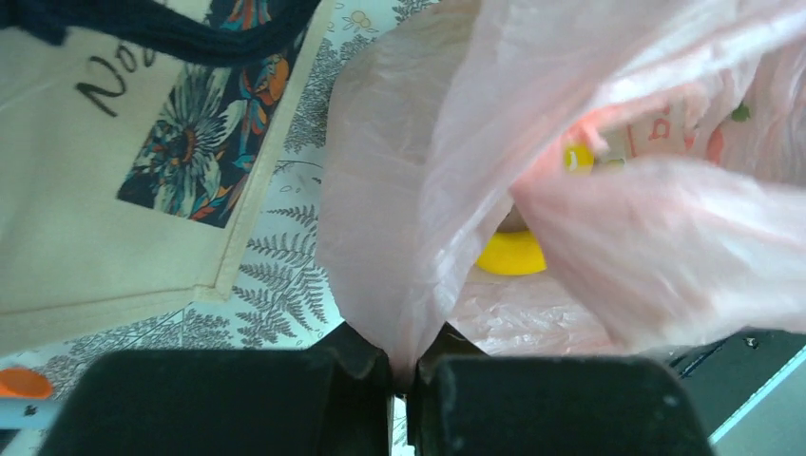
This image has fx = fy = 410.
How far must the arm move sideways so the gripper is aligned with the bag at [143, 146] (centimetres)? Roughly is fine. Roughly 10 centimetres to the left.
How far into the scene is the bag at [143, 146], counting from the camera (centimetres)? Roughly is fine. Roughly 16 centimetres from the viewpoint.
